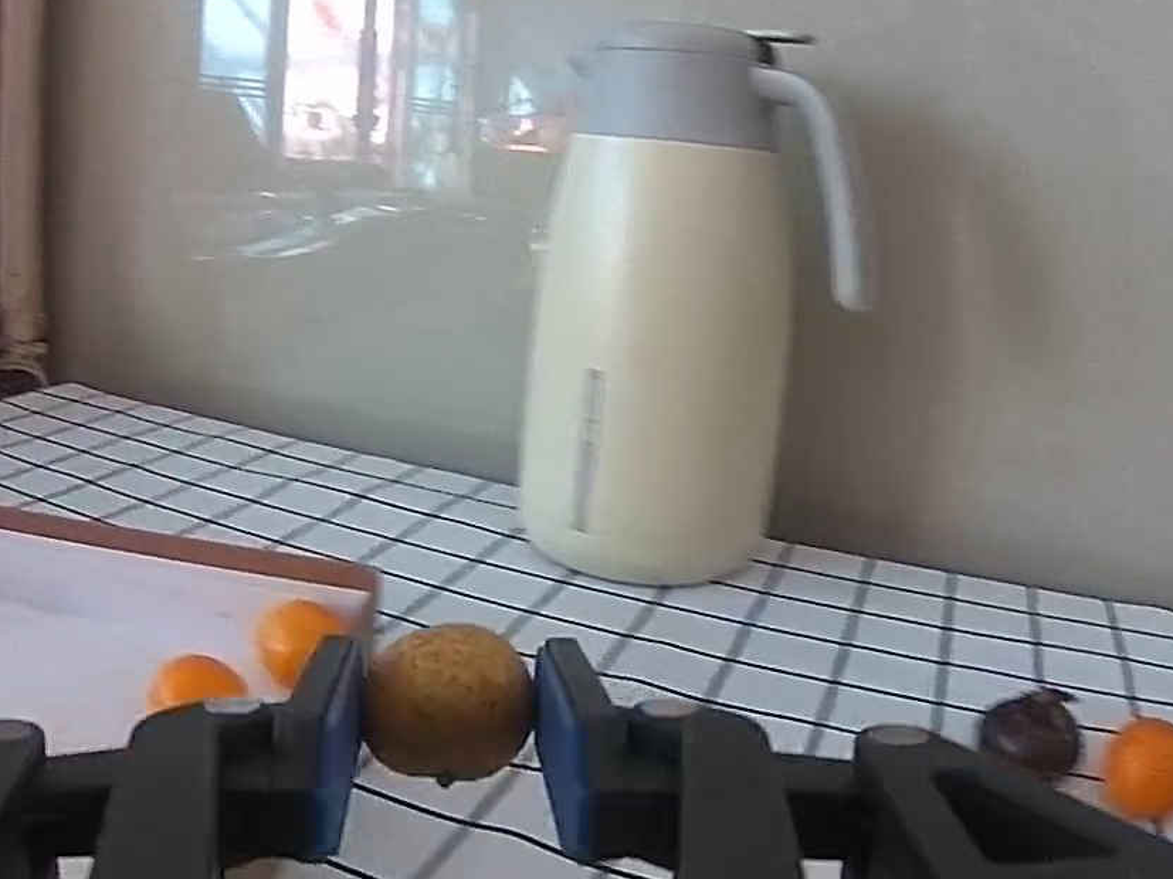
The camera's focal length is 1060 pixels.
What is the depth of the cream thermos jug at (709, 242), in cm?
51.6
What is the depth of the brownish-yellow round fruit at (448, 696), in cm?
14.3
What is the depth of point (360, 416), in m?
0.752
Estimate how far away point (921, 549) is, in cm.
58.1
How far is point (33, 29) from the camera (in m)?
0.802
